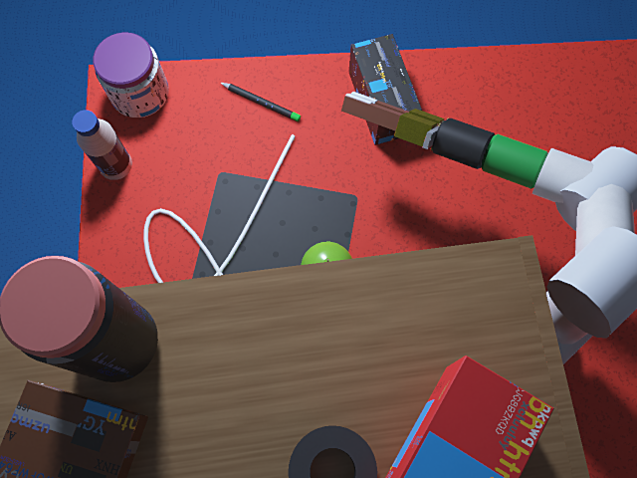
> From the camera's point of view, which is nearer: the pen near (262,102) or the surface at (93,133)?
The surface at (93,133).
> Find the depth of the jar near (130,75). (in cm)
Roughly 88.9 cm.
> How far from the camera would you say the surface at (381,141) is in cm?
Roughly 95.9 cm.
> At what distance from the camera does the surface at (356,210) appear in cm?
Roughly 93.4 cm.
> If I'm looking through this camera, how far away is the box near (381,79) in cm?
Roughly 91.2 cm.
